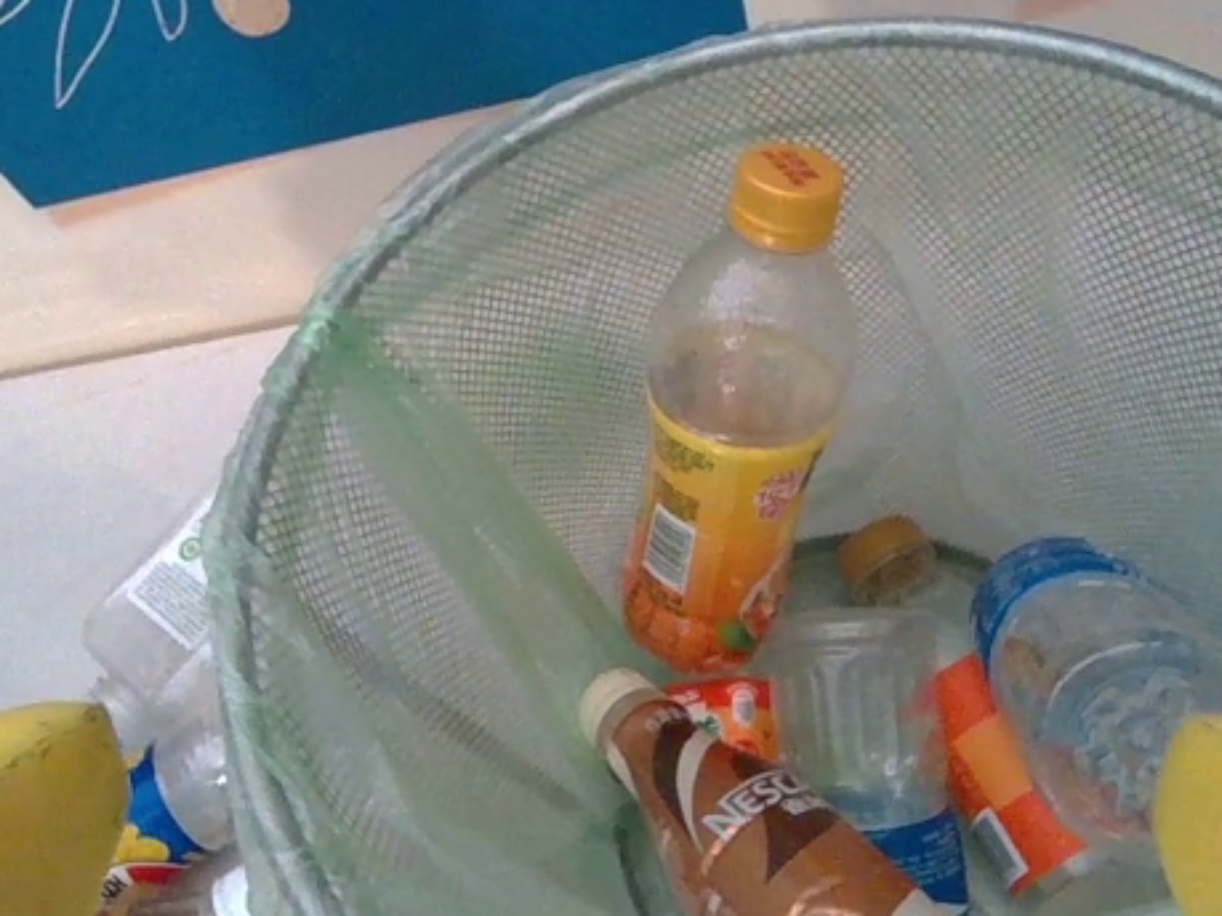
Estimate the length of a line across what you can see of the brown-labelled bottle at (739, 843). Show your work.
True size ≈ 5.1 cm
Endpoints: (687, 909), (792, 778)
Size in the image = √((792 - 687)² + (909 - 778)²) = 168 px
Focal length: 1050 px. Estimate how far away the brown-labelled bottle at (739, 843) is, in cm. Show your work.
Distance = focal length · true size / size in the image = 1050 · 5.1 / 168 = 31.9 cm
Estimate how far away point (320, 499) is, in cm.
26.0
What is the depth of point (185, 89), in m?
0.533
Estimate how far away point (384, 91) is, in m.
0.537
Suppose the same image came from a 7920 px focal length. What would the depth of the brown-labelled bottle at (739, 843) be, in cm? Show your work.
Distance = focal length · true size / size in the image = 7920 · 5.1 / 168 = 240.4 cm
